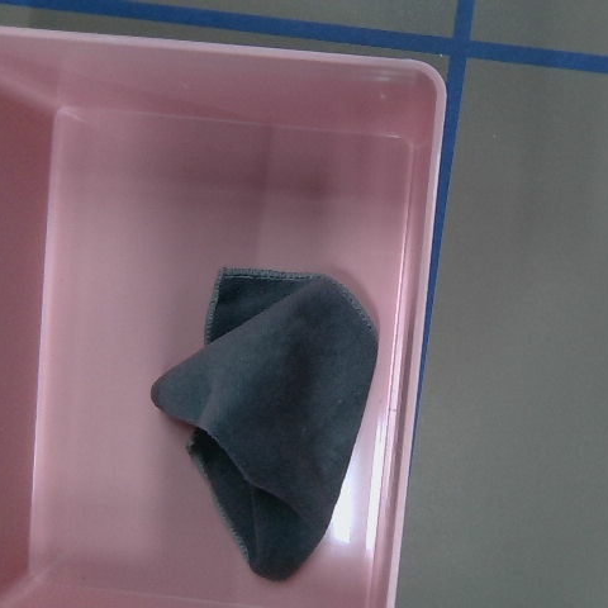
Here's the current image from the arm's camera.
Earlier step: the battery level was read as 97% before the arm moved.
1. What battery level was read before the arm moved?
97%
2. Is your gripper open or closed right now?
Can't tell, gripper not in view
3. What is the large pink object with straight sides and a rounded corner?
It is a pink plastic bin.
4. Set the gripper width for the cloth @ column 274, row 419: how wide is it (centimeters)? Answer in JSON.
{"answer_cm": 12.4}
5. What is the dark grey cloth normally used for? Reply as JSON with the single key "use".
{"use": "wiping and cleaning surfaces"}
